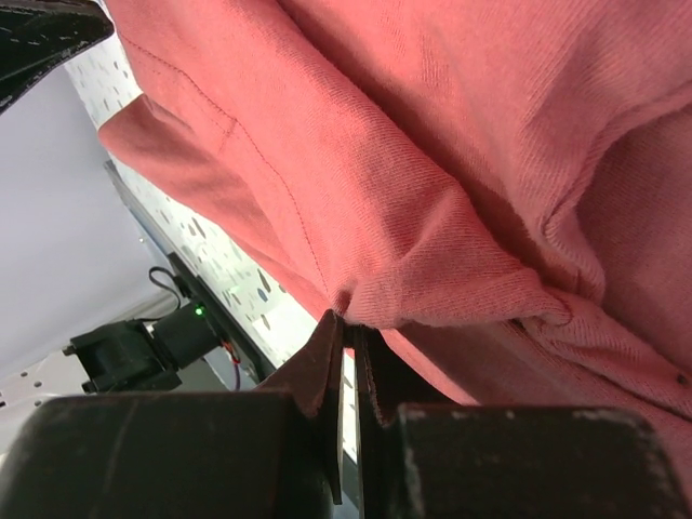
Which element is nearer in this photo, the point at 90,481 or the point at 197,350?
the point at 90,481

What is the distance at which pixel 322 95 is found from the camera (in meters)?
0.10

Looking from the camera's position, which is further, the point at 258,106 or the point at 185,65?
the point at 185,65

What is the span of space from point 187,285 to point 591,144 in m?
0.51

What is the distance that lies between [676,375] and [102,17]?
0.680 ft

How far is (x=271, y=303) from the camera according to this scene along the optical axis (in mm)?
301

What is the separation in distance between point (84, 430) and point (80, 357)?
1.497 feet

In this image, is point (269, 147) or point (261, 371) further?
point (261, 371)

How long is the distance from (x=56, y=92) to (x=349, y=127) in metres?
0.57

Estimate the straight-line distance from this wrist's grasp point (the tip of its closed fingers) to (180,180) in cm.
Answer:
11.2

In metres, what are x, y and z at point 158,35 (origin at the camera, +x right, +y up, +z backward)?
(-0.071, 0.083, -0.152)

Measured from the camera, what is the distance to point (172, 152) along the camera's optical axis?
0.20 m

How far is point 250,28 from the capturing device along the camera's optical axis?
11.0 centimetres

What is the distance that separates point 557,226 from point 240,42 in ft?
0.32

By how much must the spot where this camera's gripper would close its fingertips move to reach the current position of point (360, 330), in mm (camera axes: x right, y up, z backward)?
(3, 0, 32)

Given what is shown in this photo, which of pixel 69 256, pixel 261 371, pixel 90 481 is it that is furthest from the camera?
pixel 69 256

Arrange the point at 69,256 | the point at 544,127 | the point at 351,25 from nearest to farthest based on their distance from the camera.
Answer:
the point at 544,127 → the point at 351,25 → the point at 69,256

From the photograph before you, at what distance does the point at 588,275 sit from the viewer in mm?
79

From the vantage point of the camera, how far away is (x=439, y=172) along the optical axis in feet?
0.31

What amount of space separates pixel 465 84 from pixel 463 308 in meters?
0.04

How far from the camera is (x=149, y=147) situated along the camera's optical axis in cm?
20.5

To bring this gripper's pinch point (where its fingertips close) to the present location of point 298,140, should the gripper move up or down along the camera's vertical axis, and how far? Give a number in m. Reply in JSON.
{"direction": "up", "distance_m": 0.052}

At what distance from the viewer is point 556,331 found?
8.4 centimetres

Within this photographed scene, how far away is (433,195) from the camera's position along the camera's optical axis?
95 mm

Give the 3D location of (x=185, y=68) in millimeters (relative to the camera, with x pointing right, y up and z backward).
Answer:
(-62, 72, -153)

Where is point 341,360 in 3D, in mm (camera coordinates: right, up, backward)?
(-3, -22, -100)

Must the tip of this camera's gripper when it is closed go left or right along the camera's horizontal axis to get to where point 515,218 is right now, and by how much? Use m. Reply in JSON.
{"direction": "right", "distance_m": 0.036}
